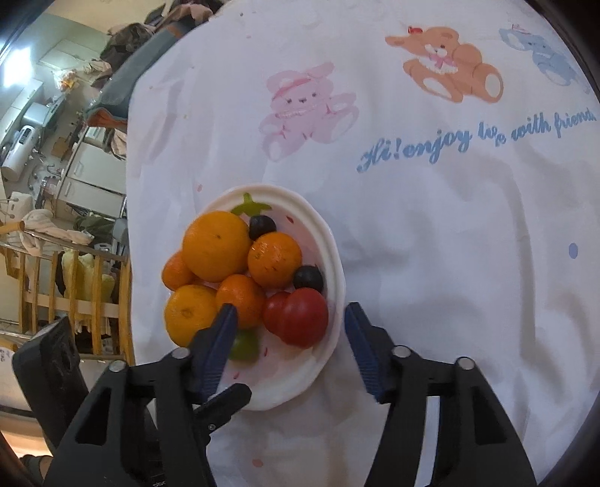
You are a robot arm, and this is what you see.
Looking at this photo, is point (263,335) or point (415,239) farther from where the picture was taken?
Point (263,335).
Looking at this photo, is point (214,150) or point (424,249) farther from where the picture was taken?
Point (214,150).
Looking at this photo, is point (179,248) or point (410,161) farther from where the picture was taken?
Point (179,248).
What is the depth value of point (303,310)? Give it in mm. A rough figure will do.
135 mm.
